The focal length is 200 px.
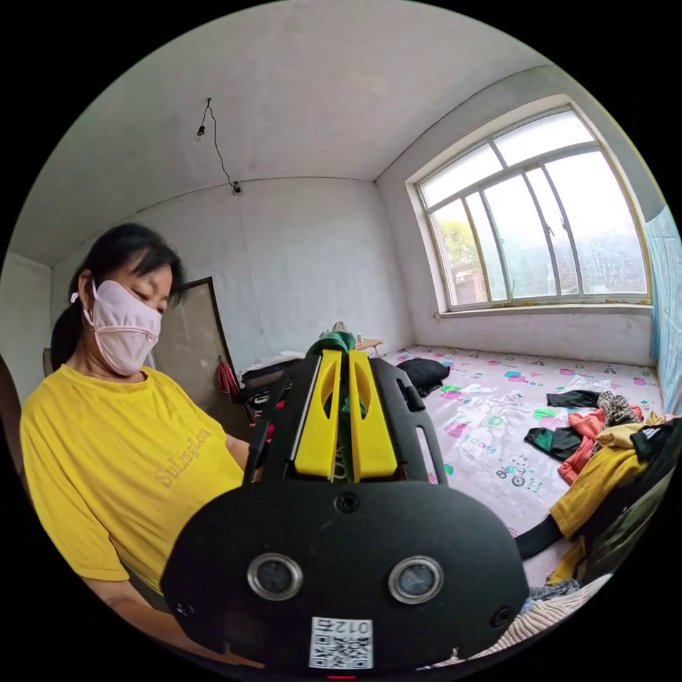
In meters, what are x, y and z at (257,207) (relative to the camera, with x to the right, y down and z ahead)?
(-1.199, -2.047, 2.376)

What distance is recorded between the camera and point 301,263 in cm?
275.1

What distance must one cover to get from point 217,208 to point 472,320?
12.847 ft

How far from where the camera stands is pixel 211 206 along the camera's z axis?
6.908ft

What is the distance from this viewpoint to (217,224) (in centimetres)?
219.3

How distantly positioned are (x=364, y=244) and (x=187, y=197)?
2953 mm

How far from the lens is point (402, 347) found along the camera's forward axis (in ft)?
11.529

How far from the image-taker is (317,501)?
4.4 centimetres

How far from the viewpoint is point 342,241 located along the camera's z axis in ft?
9.650

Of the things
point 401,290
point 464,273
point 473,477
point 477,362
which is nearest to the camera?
point 473,477

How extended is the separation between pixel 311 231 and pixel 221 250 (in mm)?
1359

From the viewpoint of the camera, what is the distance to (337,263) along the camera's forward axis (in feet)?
9.689

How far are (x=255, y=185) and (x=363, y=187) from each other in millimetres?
1897

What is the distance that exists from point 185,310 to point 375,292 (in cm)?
290.3

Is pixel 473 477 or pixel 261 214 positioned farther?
pixel 261 214

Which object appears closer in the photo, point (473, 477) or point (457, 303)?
point (473, 477)

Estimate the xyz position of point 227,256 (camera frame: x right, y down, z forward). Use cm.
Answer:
(-153.0, -125.0, 232.9)

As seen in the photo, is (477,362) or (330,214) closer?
(477,362)

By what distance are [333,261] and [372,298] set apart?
88.3cm

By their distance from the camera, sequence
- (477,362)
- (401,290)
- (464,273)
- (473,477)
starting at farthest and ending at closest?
(401,290), (464,273), (477,362), (473,477)

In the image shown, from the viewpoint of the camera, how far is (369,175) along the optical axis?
2.809 m

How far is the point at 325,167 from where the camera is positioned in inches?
94.47

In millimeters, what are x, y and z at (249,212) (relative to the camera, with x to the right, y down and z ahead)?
(-1298, -1950, 2347)
